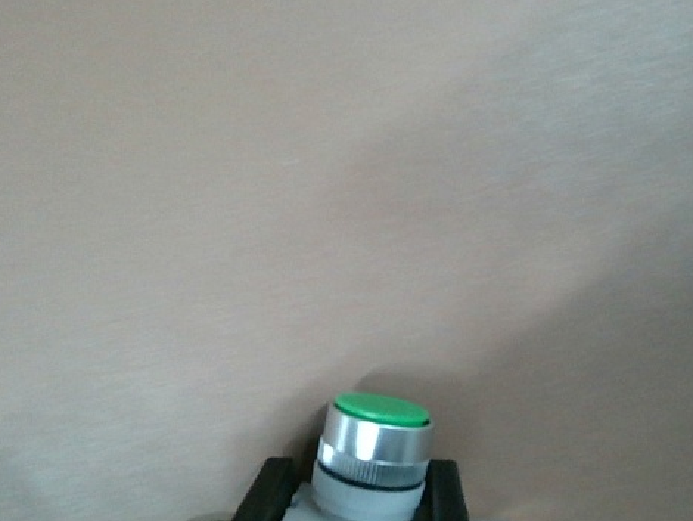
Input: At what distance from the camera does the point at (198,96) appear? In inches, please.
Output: about 7in
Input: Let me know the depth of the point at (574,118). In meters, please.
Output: about 0.15m
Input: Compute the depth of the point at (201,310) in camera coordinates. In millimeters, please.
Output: about 163mm
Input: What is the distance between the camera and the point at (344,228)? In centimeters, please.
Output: about 16cm
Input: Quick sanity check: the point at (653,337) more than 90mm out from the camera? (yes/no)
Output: yes
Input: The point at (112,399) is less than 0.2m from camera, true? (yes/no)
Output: yes
